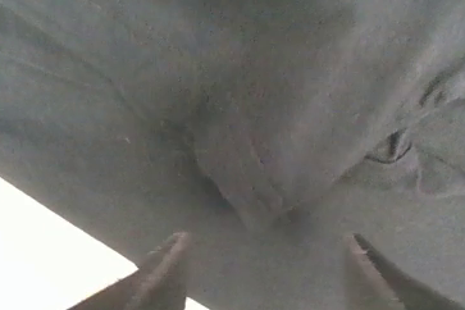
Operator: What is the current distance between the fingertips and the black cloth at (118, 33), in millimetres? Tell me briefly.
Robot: approx 83 millimetres
